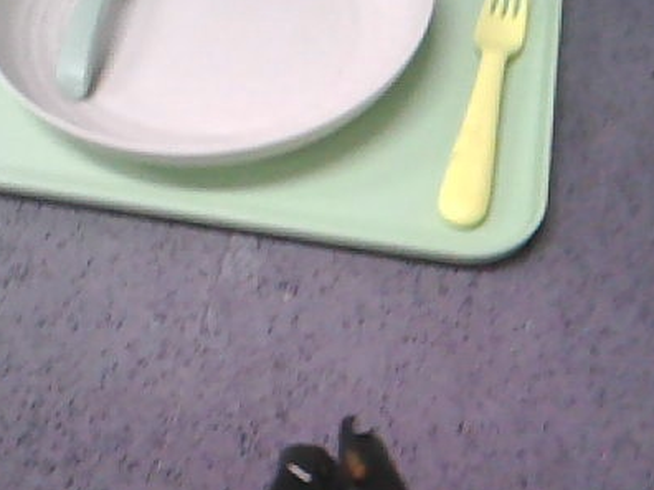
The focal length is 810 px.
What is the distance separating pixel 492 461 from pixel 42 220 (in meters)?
0.22

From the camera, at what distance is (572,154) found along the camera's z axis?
0.39m

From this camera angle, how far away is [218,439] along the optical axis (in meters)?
0.31

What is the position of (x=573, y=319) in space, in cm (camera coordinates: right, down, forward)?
(10.2, 3.1, 33.6)

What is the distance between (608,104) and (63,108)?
0.877 ft

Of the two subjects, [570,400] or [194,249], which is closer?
[570,400]

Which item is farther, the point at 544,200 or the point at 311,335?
the point at 544,200

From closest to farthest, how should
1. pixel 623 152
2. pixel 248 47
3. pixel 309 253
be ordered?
pixel 309 253 < pixel 623 152 < pixel 248 47

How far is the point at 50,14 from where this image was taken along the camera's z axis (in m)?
0.45

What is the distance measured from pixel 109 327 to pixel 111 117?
11.8cm

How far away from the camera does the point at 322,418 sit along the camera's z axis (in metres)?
0.31

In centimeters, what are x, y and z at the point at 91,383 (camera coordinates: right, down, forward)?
(-9.4, 5.5, 32.2)

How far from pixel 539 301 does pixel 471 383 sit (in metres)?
0.05

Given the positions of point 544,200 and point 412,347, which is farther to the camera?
point 544,200

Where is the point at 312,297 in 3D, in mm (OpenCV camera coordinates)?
(-6, 22, 343)

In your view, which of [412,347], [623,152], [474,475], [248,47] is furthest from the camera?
[248,47]

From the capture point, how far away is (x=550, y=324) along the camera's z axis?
0.34 metres

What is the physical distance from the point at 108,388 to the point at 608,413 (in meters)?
0.20

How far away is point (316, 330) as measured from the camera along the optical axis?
0.34 meters

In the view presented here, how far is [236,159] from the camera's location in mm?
363

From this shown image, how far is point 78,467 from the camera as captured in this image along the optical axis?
0.30 m

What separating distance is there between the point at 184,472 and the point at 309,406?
54 millimetres

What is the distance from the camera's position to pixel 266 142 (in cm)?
36.0
